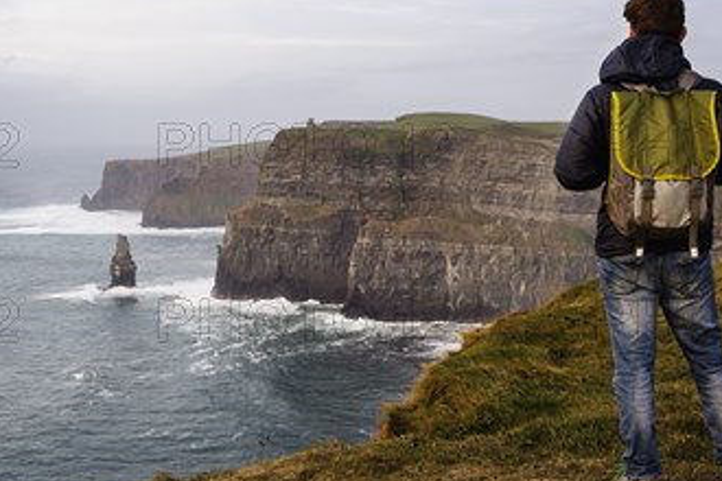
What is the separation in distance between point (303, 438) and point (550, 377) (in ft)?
132

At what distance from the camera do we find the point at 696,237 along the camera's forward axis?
5.72m

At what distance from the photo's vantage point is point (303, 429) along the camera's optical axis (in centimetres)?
5329

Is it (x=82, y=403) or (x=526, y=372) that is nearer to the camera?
(x=526, y=372)

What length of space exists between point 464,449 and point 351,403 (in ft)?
169

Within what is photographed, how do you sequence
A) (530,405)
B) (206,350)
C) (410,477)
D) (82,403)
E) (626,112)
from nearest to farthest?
(626,112) → (410,477) → (530,405) → (82,403) → (206,350)

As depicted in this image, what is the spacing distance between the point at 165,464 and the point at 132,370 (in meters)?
22.3

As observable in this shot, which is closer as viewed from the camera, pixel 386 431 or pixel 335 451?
pixel 335 451

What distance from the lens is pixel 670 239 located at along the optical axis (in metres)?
5.76

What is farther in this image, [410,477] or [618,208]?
[410,477]

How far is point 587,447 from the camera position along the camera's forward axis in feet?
27.6

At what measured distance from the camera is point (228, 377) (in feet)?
216

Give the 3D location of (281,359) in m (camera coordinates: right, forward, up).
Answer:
(-6.89, 71.93, -10.29)

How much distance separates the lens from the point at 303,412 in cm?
5738

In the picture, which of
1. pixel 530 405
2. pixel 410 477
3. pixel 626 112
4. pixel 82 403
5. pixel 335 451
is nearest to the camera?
pixel 626 112

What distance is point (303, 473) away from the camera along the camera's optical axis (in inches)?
324

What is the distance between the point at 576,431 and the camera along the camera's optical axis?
29.2 ft

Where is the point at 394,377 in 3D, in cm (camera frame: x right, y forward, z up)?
(270, 6570, -1079)

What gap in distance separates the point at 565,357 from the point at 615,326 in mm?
8921

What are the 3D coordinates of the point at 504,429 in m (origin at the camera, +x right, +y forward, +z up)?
(1.79, 10.36, -2.35)

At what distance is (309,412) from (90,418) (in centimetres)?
1434

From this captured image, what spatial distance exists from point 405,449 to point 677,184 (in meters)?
4.39

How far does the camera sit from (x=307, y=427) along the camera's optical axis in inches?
2120
